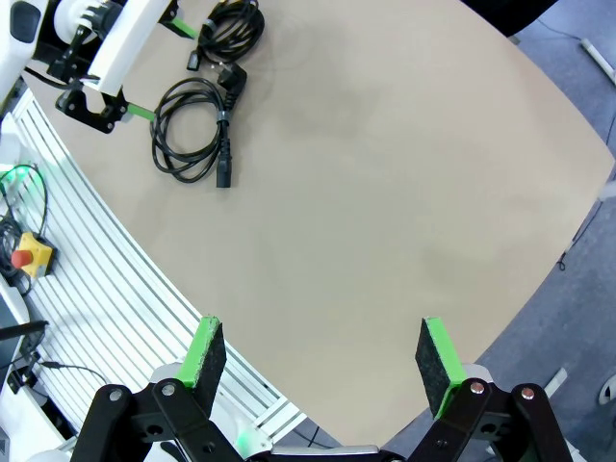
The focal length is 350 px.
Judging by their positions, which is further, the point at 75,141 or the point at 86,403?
the point at 86,403

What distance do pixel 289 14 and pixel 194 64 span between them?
155 millimetres

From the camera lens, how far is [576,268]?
1206 mm

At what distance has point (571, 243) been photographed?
1.208 meters

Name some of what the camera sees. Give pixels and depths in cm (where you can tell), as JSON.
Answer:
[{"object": "power cord", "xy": [188, 130]}, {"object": "thin coil", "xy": [226, 23], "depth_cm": 44.6}]

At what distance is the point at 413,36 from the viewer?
0.419 m

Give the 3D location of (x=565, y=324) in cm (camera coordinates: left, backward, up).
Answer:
(-112.4, -120.7, -36.9)

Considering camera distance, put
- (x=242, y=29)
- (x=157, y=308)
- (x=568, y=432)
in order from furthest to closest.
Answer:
(x=568, y=432) → (x=157, y=308) → (x=242, y=29)

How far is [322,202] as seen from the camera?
0.430m

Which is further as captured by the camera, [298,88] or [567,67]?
[567,67]

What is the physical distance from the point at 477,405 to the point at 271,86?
44.7cm

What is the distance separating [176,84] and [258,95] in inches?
4.84

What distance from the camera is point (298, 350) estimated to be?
1.412ft

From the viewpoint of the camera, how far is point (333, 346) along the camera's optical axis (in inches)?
16.79

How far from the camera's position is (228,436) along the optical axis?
1.864 ft

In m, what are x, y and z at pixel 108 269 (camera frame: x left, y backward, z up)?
(0.400, -0.620, -0.059)

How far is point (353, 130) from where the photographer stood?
42.7 cm

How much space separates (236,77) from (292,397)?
0.423 metres
